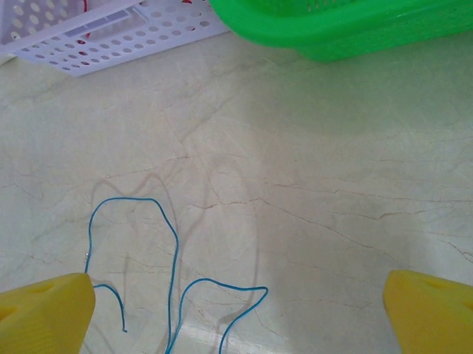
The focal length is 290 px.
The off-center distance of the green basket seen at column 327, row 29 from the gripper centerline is 4.4 centimeters right.
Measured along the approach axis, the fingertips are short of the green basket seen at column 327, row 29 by 8.9 centimeters.
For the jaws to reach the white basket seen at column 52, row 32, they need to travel 15.8 centimeters left, 7.6 centimeters up and 20.9 centimeters forward.
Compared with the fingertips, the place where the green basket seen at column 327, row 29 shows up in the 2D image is higher.
